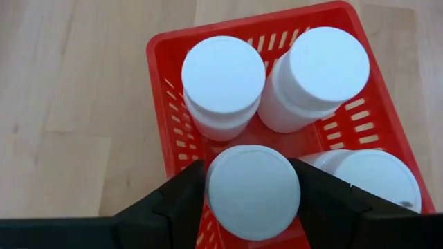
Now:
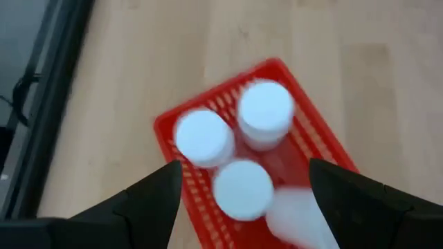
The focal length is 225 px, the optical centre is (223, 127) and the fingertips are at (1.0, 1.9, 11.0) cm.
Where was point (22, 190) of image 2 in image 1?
out of view
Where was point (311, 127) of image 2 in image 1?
[361, 110]
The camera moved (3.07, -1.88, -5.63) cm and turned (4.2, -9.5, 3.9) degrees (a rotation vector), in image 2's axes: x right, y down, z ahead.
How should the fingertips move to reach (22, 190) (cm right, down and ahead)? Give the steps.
Match in image 1: out of view, so can't triangulate
Depth ≈ 21.1 cm
Right of the camera ≈ -19.1 cm
Down from the camera ≈ 6.0 cm
Offset = (right, down, depth) - fingertips = (-19.1, 6.0, 21.1) - (1.0, 1.9, 11.0) = (-20.1, 4.1, 10.1) cm
Between the fingers? no
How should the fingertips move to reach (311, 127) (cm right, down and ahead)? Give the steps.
Match in image 1: (361, 110)
Lens distortion: small
Corrected for the turn = (361, 110) rotated by (-4.2, 9.5, -3.9) degrees = (417, 114)
Disparity in x = 417 - 311 = 106 px
Pixels from centre = 417 - 223 = 194 px
Depth = (focal length · move right - pixels from centre · move ahead) / disparity = (225 · 3.07 - 194 · (-5.63)) / 106 = (690.75 - (-1092.22)) / 106 = 1782.97 / 106 = 16.8 cm
Right of the camera = (x - centre x) · depth / focal length = (311 - 223) · 16.8 / 225 = 6.6 cm
Down from the camera = (y - centre y) · depth / focal length = (127 - 127) · 16.8 / 225 = 0.0 cm
Offset = (right, down, depth) - fingertips = (6.6, 0.0, 16.8) - (1.0, 1.9, 11.0) = (5.6, -1.9, 5.8) cm
Between the fingers? no
